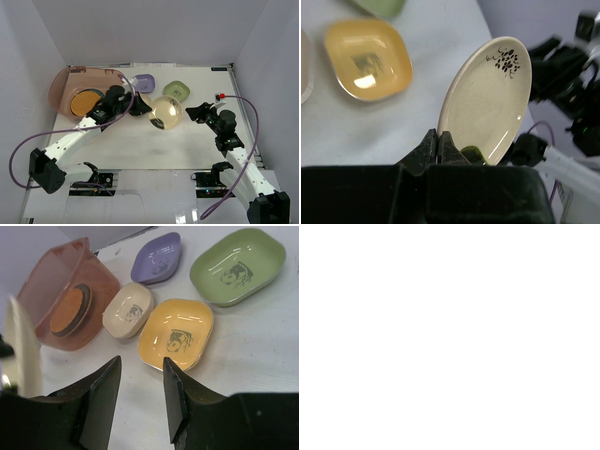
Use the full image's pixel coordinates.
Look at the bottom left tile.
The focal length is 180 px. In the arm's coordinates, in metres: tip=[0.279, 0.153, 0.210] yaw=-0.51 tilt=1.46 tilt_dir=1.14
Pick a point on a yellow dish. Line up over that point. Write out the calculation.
Yellow dish: at (176, 334)
Going straight down, the gripper lands at: (216, 404)
Error right in the picture ≈ -0.053 m
Error up in the picture ≈ 0.144 m
Picture right, in the arm's axes = (cos(yaw), sin(yaw)) = (cos(-0.51), sin(-0.51)) = (0.873, -0.488)
Picture up, in the arm's axes = (-sin(yaw), cos(yaw)) = (0.488, 0.873)
Move = error right · picture right + error up · picture up = -0.053 · (0.873, -0.488) + 0.144 · (0.488, 0.873) = (0.024, 0.152) m
Target = tip + move = (0.279, 0.153) + (0.024, 0.152) = (0.303, 0.305) m
Length of the move = √(0.024² + 0.152²) = 0.154 m
Lined up already (within 0.02 m)? 0.154 ≥ 0.02, so no
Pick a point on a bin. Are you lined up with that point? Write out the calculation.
Bin: at (70, 282)
Going straight down, the gripper lands at: (216, 404)
Error right in the picture ≈ -0.232 m
Error up in the picture ≈ 0.268 m
Picture right, in the arm's axes = (cos(yaw), sin(yaw)) = (cos(-0.51), sin(-0.51)) = (0.873, -0.488)
Picture up, in the arm's axes = (-sin(yaw), cos(yaw)) = (0.488, 0.873)
Move = error right · picture right + error up · picture up = -0.232 · (0.873, -0.488) + 0.268 · (0.488, 0.873) = (-0.072, 0.347) m
Target = tip + move = (0.279, 0.153) + (-0.072, 0.347) = (0.207, 0.500) m
Length of the move = √((-0.072)² + 0.347²) = 0.354 m
Lined up (within 0.02 m)? 0.354 ≥ 0.02, so no
